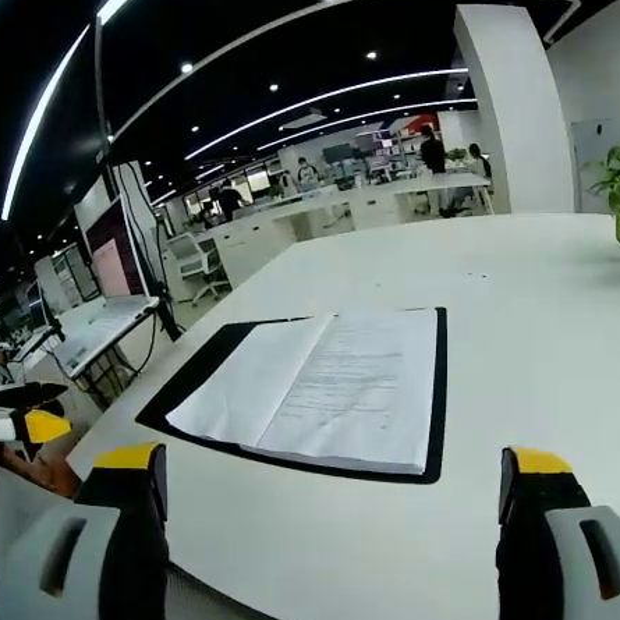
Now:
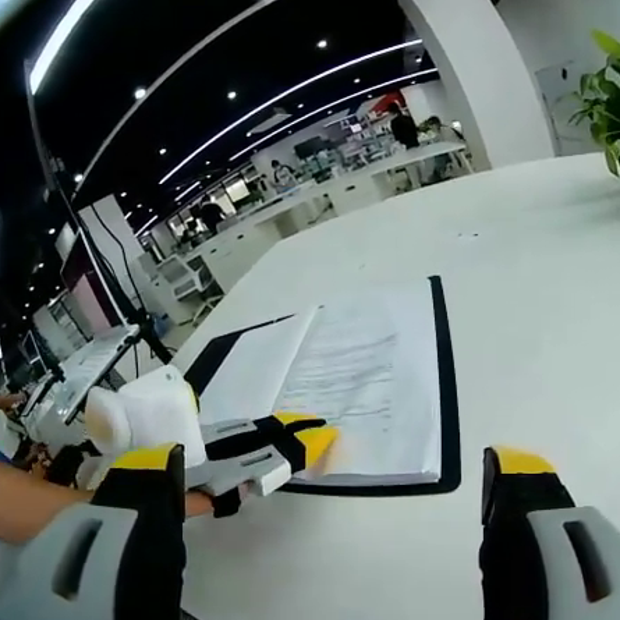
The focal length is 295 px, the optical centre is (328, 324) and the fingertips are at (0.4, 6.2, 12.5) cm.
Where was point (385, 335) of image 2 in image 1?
[392, 350]
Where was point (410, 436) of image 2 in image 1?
[404, 435]
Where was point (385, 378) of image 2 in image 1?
[388, 385]
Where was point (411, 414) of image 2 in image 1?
[407, 418]
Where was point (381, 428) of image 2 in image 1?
[380, 425]
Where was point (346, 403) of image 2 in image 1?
[352, 400]
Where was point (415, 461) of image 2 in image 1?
[407, 455]
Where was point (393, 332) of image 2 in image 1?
[400, 349]
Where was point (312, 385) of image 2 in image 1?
[323, 380]
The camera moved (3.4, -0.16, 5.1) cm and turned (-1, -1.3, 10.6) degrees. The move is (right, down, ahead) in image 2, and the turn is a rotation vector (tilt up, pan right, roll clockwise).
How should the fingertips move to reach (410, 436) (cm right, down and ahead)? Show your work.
In image 1: (404, 435)
Lens distortion: small
With the camera's turn undone = (404, 435) rotated by (1, 1.3, -10.6) degrees = (429, 413)
Disparity in y = 413 − 436 = -23 px
Pixels from centre = 413 − 324 = 89 px
Depth = (focal length × move down − pixels from centre × move ahead) / disparity = (295 × (-0.16) − 89 × 5.1) / (-23) = (-47.2 − 453.9) / (-23) = -501.1 / (-23) = 21.8 cm
Right of the camera ≈ 6.6 cm
Down from the camera ≈ 9.0 cm
From the fingertips = (right, down, depth) − fingertips = (6.6, 9.0, 21.8) − (0.4, 6.2, 12.5) = (6.2, 2.8, 9.3) cm
Would closing now pinch that exact spot? no
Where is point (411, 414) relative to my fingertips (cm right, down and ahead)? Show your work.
In image 1: (407, 418)
Lens distortion: too large to triangulate
Depth ≈ 23.4 cm
Right of the camera ≈ 7.0 cm
Down from the camera ≈ 7.6 cm
From the fingertips = (right, down, depth) − fingertips = (7.0, 7.6, 23.4) − (0.4, 6.2, 12.5) = (6.6, 1.4, 10.9) cm
Would closing now pinch that exact spot? no
